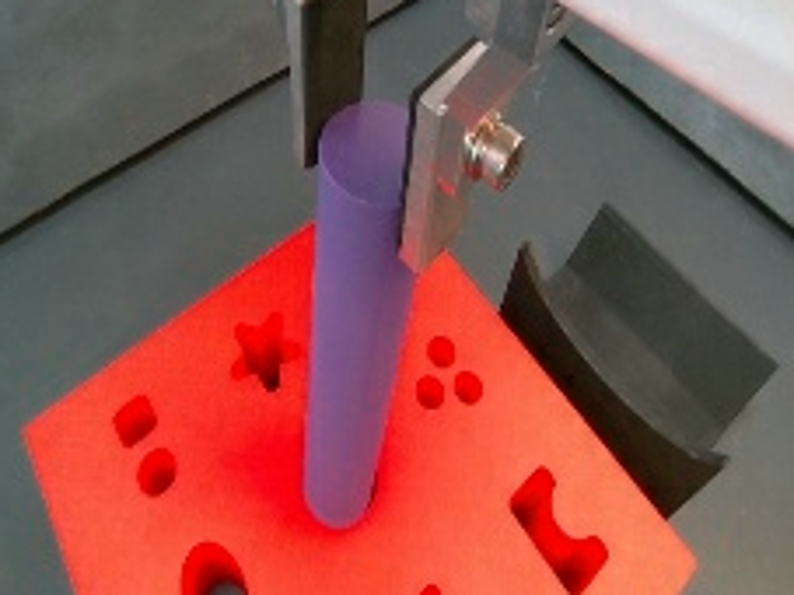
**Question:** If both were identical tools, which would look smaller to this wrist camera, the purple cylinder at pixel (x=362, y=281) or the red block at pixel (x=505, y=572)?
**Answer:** The red block.

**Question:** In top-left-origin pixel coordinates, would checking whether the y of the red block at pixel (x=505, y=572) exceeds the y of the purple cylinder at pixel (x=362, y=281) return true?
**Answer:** Yes.

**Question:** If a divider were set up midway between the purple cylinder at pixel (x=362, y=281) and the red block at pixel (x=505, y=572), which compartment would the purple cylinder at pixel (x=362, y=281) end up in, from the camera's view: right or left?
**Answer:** Left.

